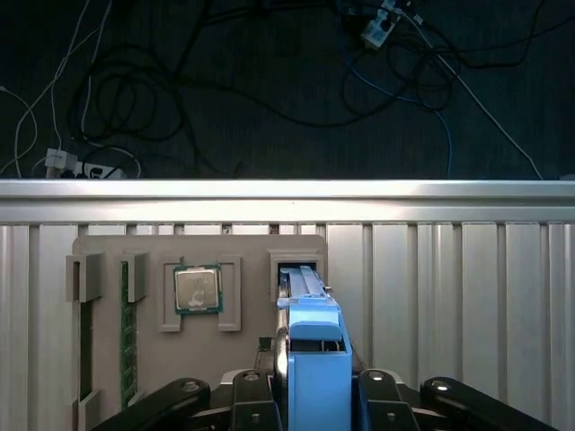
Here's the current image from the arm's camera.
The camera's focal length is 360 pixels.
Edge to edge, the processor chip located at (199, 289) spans 0.03 m.
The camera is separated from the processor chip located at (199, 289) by 0.28 m.
